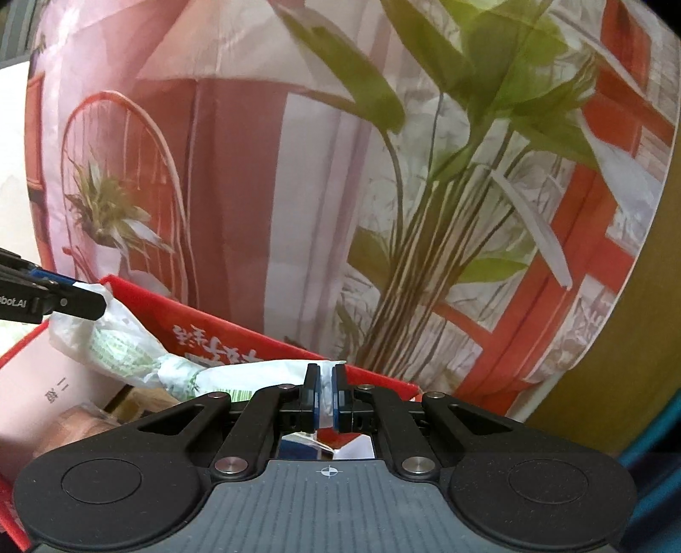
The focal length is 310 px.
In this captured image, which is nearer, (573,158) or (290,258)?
(573,158)

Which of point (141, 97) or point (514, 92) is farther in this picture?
point (141, 97)

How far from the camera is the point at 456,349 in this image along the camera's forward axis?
0.355m

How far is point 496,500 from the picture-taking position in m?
0.042

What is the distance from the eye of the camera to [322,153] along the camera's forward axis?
28.8cm

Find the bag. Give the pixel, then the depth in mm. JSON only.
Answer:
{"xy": [128, 345], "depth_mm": 186}

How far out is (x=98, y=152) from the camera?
0.359m

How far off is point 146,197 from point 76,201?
238 mm

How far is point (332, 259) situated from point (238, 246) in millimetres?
117

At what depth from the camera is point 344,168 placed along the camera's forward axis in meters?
0.292

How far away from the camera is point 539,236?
0.836 feet

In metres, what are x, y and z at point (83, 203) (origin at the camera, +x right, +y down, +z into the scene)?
(-0.426, -0.165, 0.423)

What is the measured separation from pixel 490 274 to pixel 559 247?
0.082 m

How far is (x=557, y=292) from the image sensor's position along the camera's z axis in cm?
26.4

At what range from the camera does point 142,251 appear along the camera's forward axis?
0.413m

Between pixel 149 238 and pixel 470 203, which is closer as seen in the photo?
pixel 470 203

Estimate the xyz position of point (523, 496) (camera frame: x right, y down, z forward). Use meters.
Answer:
(0.036, 0.036, 0.041)

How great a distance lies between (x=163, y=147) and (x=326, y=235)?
22.9cm

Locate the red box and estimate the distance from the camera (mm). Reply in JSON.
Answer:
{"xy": [238, 336], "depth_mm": 238}
